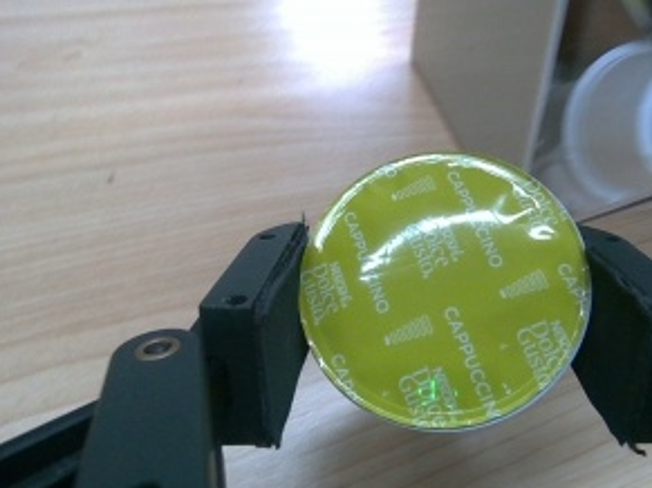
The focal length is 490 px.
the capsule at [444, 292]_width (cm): 5.3
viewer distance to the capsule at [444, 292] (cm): 8.2
